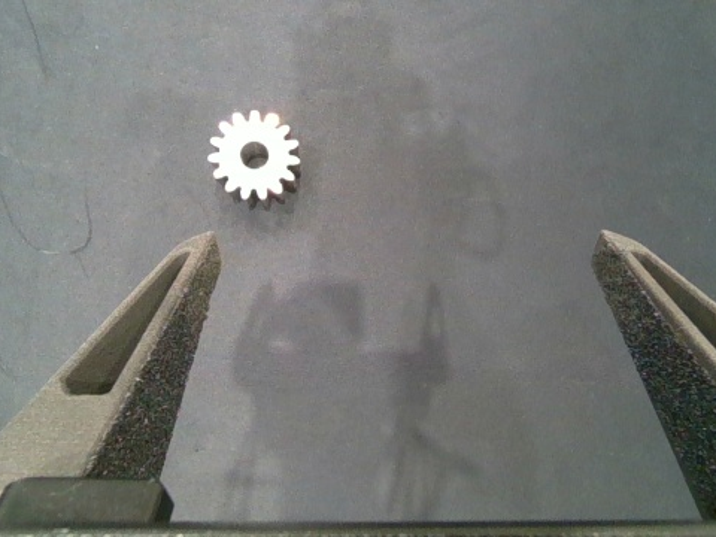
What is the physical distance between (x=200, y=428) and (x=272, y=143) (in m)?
0.175

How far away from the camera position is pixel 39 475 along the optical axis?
64 millimetres

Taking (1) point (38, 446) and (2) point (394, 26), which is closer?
(1) point (38, 446)

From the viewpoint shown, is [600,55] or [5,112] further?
[600,55]

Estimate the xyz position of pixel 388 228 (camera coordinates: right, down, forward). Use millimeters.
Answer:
(20, -25, 307)

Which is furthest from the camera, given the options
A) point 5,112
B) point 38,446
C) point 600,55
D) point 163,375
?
point 600,55

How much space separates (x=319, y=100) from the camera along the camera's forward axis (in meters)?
0.304

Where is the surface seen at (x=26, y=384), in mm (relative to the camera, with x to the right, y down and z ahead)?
(-194, 68, 282)

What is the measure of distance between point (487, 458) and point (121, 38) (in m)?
0.347

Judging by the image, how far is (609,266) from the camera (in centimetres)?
11.9

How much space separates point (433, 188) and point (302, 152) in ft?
0.282

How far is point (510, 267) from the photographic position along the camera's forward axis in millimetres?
315

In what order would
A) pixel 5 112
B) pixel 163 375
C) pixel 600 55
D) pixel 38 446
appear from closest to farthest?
pixel 38 446 → pixel 163 375 → pixel 5 112 → pixel 600 55

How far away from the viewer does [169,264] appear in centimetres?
11.0

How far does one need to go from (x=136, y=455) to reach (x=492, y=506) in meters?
0.290

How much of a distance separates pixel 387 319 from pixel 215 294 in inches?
4.21

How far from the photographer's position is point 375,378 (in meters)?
0.305

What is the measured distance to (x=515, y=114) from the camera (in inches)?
12.49

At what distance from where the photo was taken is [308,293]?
301 millimetres

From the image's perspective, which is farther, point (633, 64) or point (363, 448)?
point (633, 64)

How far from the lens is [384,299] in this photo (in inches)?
12.05

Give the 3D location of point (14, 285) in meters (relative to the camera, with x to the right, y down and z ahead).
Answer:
(-0.201, 0.010, 0.283)

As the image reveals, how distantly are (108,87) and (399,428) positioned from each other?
275 millimetres
